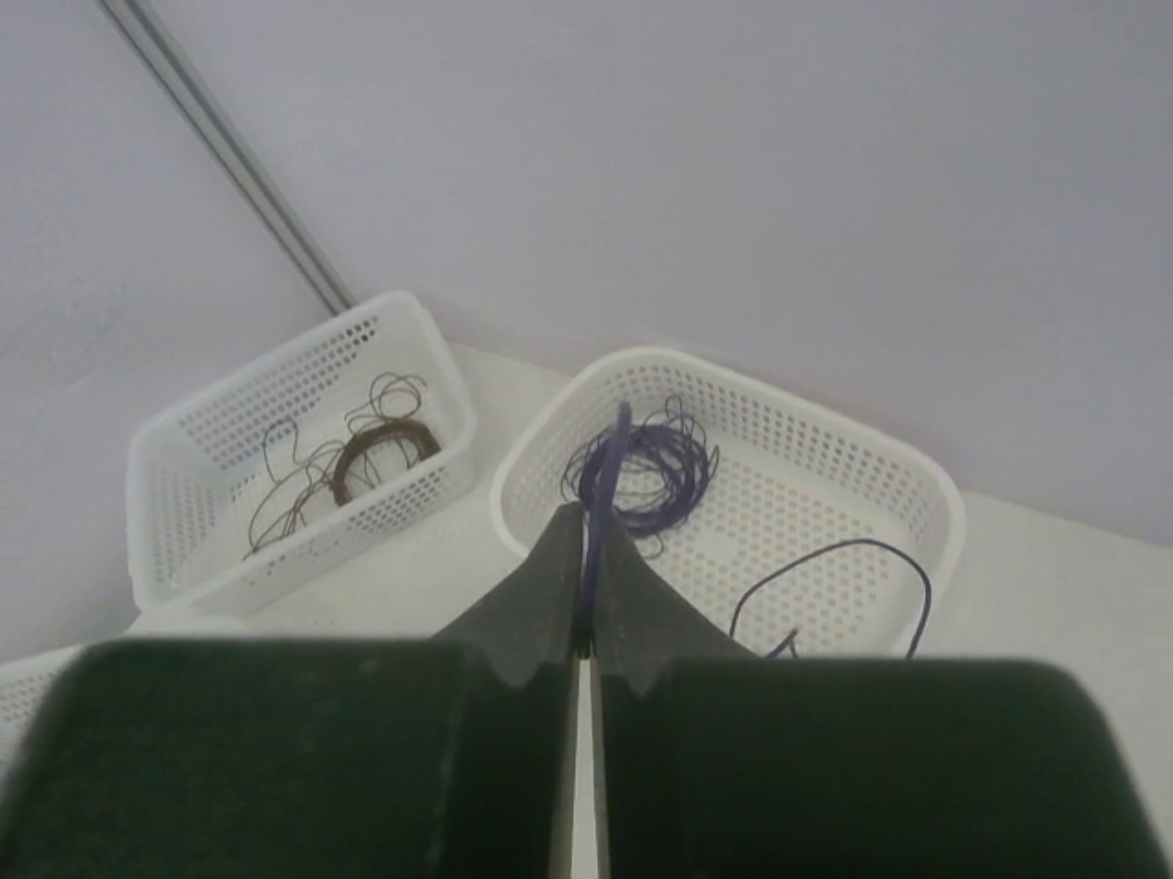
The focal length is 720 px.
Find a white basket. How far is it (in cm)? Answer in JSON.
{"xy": [197, 484], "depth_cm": 79.7}
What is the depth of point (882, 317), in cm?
51.4
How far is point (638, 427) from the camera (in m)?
0.72
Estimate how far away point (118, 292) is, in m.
0.71
